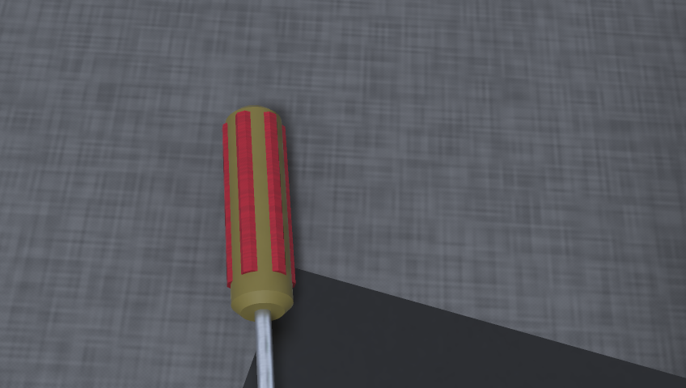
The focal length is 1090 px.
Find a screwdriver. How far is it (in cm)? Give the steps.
Position in the image: (258, 225)
Edges: (225, 247), (292, 245)
Size in pixels = √((292 − 225)² + (247 − 245)²) = 67 px
Actual size ≈ 2.2 cm
Distance = focal length × actual size ÷ size in pixels = 1090 × 2.2 ÷ 67 = 35.8 cm
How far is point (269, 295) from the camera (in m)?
0.347
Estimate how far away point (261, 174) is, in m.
0.369
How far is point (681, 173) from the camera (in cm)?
40.4
